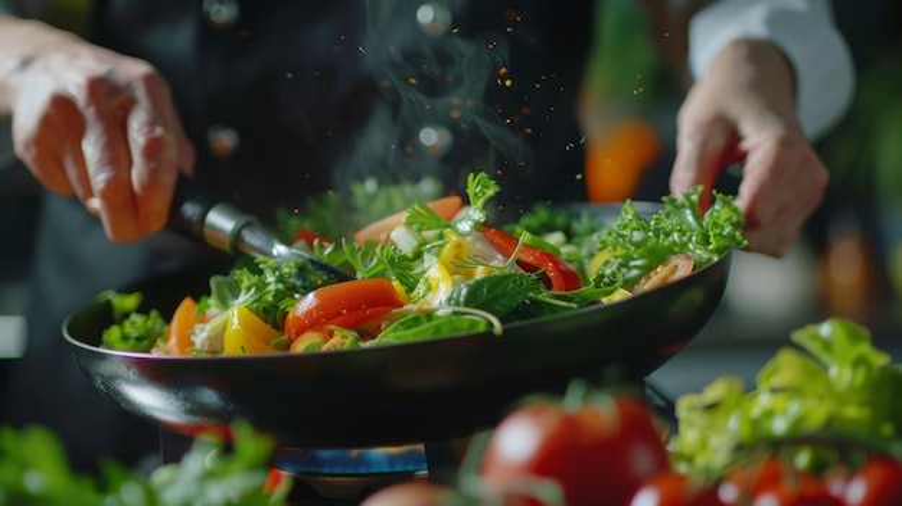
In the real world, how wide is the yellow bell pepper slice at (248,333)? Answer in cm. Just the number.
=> 2.8
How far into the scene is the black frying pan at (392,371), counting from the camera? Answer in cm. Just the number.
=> 72.7
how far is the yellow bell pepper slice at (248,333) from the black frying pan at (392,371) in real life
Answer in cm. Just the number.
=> 14.2
